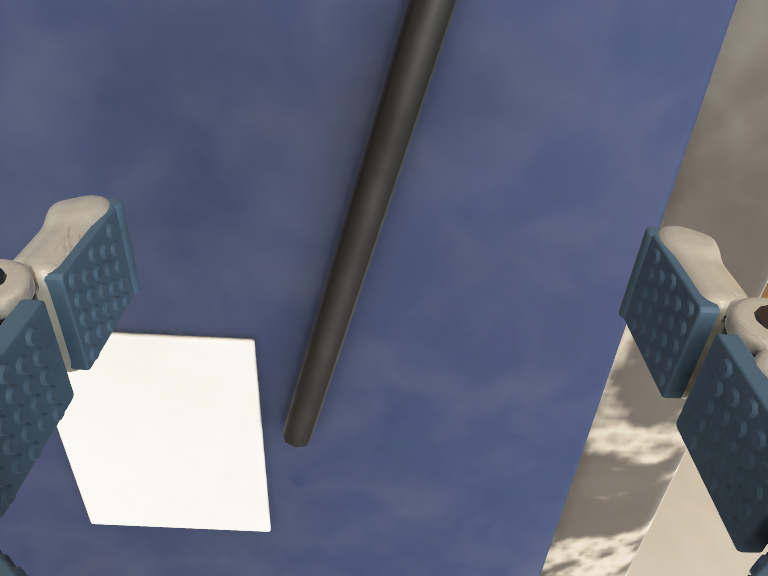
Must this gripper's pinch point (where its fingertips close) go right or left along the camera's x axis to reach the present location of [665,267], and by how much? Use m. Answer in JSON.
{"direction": "right", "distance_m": 0.054}

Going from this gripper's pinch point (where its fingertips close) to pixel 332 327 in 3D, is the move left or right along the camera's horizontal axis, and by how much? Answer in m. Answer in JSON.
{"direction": "left", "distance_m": 0.021}

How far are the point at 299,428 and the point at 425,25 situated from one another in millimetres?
184

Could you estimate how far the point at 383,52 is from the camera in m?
0.214

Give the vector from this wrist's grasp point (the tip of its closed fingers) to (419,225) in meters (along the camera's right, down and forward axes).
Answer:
(0.014, -0.017, 0.112)

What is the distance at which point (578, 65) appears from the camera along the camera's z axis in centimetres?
21.5

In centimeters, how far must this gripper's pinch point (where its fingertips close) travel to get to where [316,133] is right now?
10.5

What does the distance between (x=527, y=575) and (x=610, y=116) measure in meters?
0.285

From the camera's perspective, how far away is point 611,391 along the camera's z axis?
31.2cm

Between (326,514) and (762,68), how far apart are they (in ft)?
0.951

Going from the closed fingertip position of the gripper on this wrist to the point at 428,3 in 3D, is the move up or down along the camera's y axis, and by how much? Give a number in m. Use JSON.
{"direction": "up", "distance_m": 0.077}

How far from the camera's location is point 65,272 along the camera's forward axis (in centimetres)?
11.1

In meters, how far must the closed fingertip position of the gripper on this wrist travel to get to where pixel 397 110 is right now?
0.087

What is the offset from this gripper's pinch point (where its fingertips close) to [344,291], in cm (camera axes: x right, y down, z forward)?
(-1.5, 0.8, 11.3)

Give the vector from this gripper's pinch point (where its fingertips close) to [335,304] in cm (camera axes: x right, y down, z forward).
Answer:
(-1.9, 1.3, 11.8)

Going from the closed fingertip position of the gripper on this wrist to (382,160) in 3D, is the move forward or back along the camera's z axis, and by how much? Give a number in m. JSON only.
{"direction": "forward", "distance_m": 0.081}

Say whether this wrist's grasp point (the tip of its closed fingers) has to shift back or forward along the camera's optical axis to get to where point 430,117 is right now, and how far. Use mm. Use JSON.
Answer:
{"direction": "forward", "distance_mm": 86}

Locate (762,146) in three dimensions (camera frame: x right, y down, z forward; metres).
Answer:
(0.138, -0.052, 0.239)

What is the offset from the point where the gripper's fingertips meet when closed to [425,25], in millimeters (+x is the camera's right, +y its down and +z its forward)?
(12, -71, 55)

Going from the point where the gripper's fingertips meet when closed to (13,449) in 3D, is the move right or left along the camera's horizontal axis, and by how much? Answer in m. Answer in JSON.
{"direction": "left", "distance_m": 0.055}
